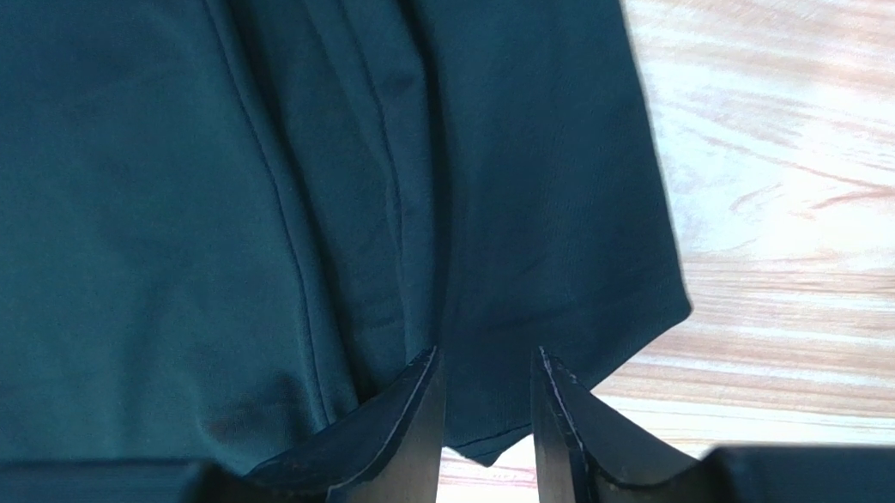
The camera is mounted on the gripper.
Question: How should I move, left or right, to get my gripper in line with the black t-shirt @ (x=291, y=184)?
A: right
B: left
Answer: B

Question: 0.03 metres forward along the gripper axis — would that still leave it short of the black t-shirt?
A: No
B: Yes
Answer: B

